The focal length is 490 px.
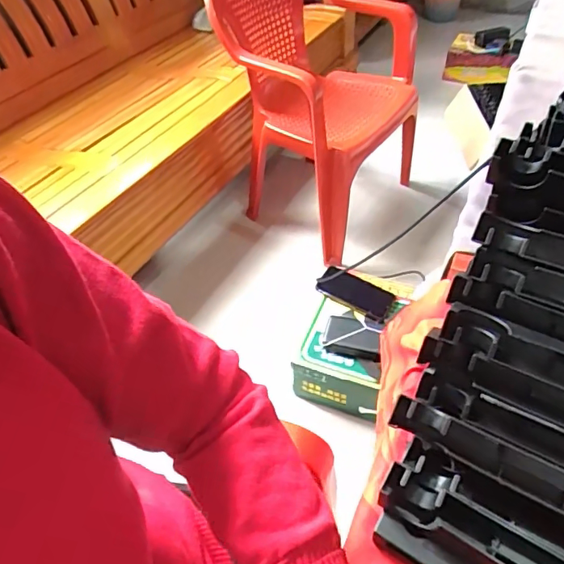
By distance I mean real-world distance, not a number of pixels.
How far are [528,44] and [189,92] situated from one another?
0.977 meters

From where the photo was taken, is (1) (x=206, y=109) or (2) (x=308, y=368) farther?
(1) (x=206, y=109)

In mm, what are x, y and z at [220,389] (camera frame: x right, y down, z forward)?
(-39, 68, 313)

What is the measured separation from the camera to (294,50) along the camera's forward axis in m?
1.432

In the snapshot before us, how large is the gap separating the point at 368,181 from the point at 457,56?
817mm

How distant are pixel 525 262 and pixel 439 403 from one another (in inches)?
4.83

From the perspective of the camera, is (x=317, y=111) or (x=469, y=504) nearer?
(x=469, y=504)

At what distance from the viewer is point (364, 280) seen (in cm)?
110.4

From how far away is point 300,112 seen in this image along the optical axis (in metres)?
1.257

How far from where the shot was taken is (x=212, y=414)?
30.7cm

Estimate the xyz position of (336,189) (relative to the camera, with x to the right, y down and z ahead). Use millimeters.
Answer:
(138, -235, 1225)

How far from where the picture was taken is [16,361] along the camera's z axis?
0.199 meters

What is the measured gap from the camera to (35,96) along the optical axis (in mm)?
1421

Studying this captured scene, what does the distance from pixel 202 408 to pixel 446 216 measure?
3.968ft

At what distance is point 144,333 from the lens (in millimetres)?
275

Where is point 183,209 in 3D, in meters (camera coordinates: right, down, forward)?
(-0.272, -0.201, 1.349)

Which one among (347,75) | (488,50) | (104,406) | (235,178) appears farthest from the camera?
(488,50)

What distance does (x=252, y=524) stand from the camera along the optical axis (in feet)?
0.942

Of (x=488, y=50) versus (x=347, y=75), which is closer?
(x=347, y=75)

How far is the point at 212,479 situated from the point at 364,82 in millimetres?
1314

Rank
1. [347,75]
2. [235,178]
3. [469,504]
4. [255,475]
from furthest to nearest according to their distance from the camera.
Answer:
[235,178] → [347,75] → [469,504] → [255,475]

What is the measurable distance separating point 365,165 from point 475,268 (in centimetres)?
126.1

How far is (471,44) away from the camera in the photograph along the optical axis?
1.971m
